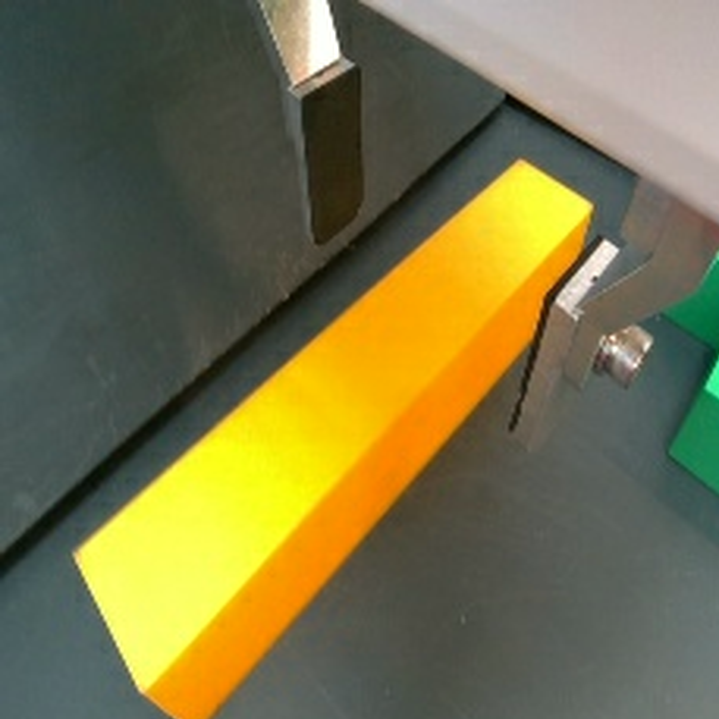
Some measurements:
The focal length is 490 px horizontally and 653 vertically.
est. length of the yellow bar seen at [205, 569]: 19.6 centimeters
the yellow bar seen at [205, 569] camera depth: 12.5 centimeters
